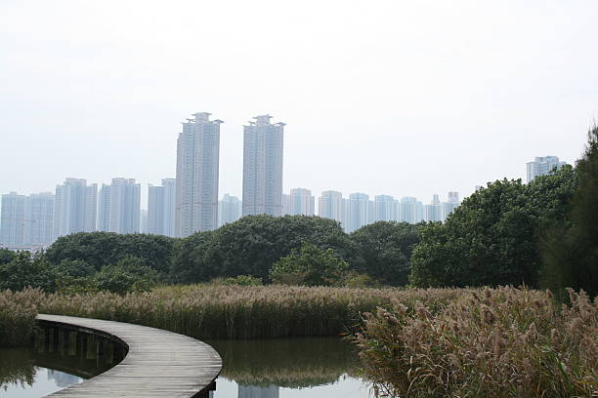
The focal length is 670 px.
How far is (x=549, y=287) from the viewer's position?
320 inches

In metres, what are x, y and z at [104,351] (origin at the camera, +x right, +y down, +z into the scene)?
(-3.37, 2.64, 11.51)

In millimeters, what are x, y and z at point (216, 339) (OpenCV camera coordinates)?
(-1626, 2781, 13109)

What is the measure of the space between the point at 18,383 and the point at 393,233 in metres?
26.1

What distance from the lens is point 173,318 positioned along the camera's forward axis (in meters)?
13.0

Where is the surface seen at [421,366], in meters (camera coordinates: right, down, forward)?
(1.10, 1.50, 5.97)

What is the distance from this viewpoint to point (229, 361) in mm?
10898

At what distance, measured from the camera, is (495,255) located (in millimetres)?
19625

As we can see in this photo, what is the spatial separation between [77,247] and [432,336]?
2786 cm

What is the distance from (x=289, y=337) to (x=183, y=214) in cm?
5719

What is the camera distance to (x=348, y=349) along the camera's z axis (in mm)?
12656

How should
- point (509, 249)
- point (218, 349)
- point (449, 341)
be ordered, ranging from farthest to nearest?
1. point (509, 249)
2. point (218, 349)
3. point (449, 341)

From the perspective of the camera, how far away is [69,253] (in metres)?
31.2

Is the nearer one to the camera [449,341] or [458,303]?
[449,341]

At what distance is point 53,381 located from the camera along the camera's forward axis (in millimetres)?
9367

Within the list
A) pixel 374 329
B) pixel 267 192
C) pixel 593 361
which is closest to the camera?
pixel 593 361

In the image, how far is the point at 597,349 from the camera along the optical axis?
180 inches

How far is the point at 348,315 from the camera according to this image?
14.4 m

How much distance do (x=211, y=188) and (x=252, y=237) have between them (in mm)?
41420

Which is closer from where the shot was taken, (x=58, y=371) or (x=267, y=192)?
(x=58, y=371)

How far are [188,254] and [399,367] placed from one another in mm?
26184

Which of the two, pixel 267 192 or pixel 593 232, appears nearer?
pixel 593 232

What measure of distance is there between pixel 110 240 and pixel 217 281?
11.1 metres
